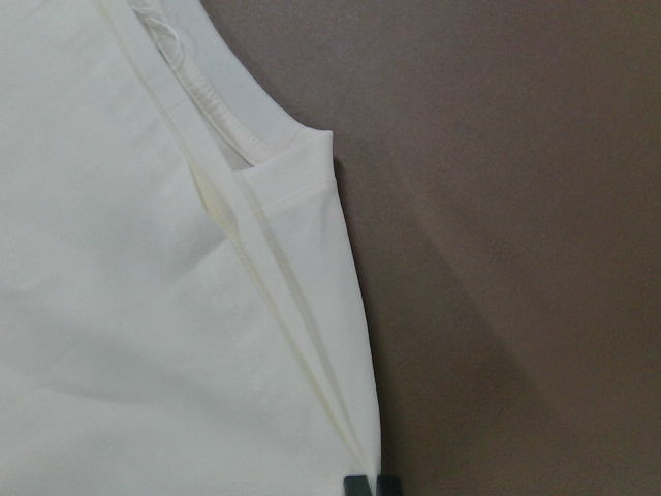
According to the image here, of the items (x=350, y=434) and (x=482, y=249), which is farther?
(x=482, y=249)

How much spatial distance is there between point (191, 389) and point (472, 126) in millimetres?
167

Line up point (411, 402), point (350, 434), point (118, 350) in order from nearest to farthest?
point (350, 434)
point (411, 402)
point (118, 350)

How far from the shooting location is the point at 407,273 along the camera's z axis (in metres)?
0.204

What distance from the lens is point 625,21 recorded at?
0.673 feet

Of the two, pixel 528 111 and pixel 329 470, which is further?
pixel 528 111

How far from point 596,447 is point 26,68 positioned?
1.017ft

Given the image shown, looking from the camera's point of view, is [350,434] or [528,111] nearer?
[350,434]

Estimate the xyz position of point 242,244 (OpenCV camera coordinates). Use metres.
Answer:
(-0.039, -0.001, 0.208)

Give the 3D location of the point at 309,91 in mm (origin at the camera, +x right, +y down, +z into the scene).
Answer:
(-10, -72, 221)

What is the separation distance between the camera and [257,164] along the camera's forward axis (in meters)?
0.213

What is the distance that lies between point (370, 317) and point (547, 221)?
0.277ft

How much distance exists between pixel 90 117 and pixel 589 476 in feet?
0.882

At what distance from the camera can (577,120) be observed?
0.203m

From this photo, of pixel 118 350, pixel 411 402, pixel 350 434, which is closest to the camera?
pixel 350 434

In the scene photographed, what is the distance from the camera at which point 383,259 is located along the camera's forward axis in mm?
206

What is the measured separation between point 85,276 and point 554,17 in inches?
9.55

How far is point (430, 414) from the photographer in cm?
19.5

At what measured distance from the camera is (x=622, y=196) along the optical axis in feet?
0.643

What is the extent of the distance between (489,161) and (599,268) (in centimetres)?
6.2

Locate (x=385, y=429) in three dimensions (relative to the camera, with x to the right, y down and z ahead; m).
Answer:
(0.022, 0.075, 0.196)

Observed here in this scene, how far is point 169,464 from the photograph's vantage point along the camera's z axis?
0.204 m

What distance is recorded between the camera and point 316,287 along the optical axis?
19.6cm
